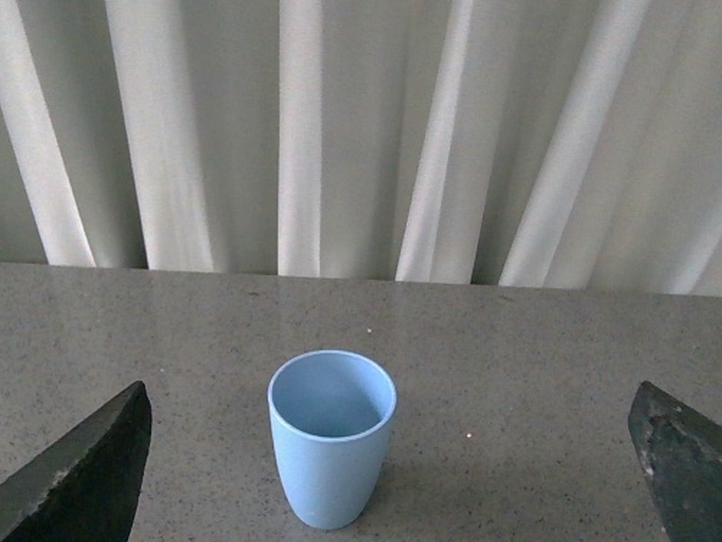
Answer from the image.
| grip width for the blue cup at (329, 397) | 6.7 centimetres |
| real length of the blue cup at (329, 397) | 11.6 centimetres |
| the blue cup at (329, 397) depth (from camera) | 39.4 centimetres |
